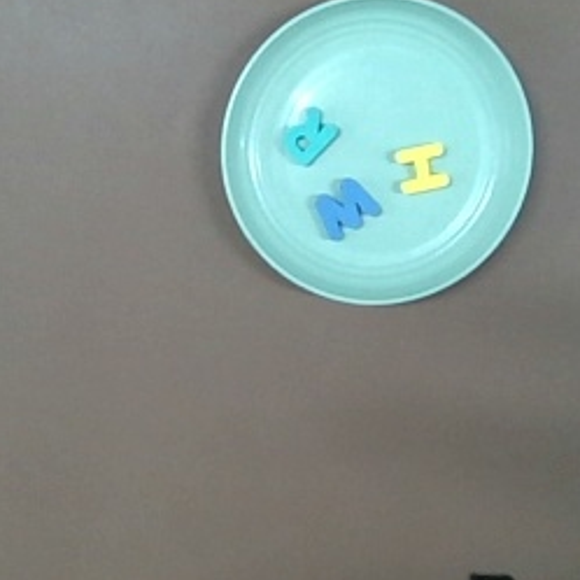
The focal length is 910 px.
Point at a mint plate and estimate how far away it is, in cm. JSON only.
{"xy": [376, 150], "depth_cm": 60.1}
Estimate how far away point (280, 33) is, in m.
0.574
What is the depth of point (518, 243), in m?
0.612
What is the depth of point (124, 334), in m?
0.638
